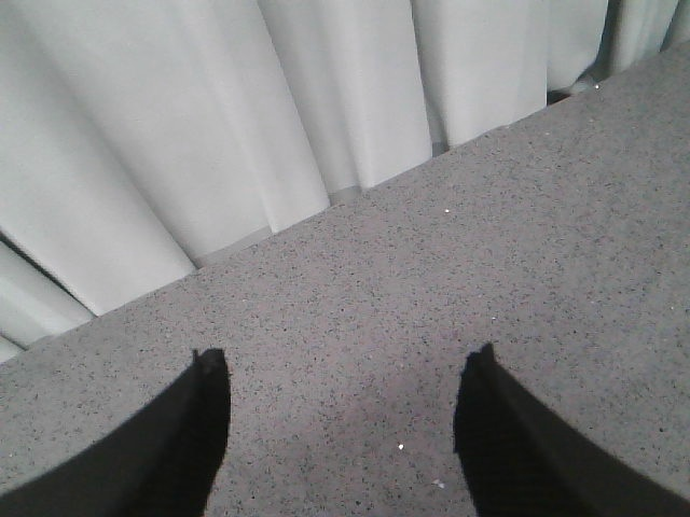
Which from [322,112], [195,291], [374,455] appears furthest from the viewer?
[195,291]

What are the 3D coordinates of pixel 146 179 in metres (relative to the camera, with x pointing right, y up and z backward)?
(-0.178, 0.051, -0.475)

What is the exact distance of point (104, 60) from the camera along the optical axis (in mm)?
388

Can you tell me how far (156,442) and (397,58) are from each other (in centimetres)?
44.3

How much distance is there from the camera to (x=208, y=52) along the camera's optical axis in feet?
1.255

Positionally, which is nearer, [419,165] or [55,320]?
[55,320]

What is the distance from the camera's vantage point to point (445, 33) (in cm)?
49.6

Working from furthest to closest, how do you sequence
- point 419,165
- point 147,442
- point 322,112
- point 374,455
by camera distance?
1. point 419,165
2. point 322,112
3. point 374,455
4. point 147,442

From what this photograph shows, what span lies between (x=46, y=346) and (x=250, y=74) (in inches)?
13.17

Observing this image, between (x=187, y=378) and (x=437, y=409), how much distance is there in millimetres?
370

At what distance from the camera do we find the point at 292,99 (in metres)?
0.457

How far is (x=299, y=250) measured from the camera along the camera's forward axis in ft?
1.801

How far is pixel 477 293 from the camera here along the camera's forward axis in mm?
492

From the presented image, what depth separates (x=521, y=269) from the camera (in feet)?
1.645

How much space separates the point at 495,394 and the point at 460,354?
1.246 ft

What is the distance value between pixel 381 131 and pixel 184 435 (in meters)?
0.464

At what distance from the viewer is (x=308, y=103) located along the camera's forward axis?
1.603ft

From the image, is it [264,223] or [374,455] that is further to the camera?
[264,223]

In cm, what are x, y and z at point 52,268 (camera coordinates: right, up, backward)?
(-25.2, -2.7, -46.0)

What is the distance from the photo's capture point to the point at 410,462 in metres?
0.411

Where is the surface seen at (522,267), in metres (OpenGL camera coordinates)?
(0.166, -0.029, -0.502)

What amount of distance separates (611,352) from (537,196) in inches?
6.90

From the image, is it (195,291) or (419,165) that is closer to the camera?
(195,291)
